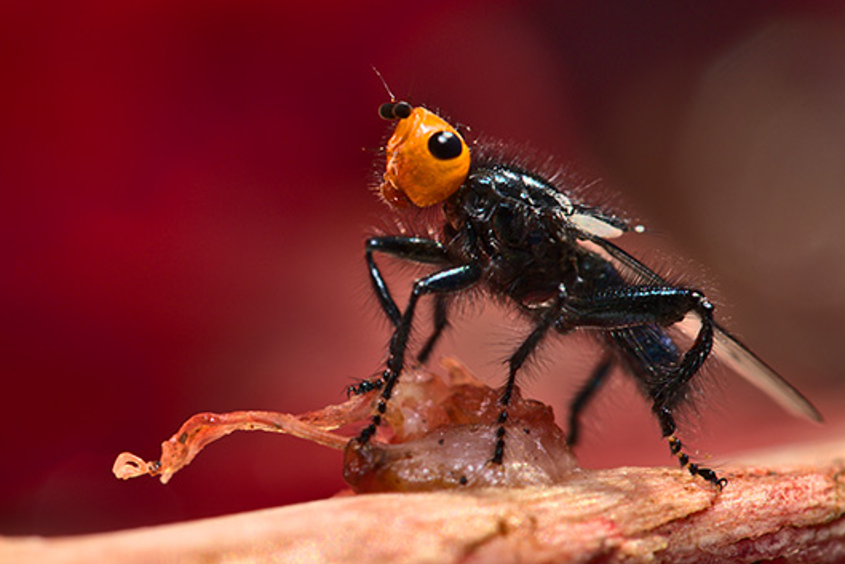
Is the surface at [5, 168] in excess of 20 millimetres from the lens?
Yes.

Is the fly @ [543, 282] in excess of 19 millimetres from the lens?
Yes.

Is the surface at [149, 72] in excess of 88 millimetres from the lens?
No.

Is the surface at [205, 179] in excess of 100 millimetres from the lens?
No.

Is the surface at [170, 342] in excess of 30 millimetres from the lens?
Yes.

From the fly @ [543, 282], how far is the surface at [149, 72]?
1.5 centimetres.

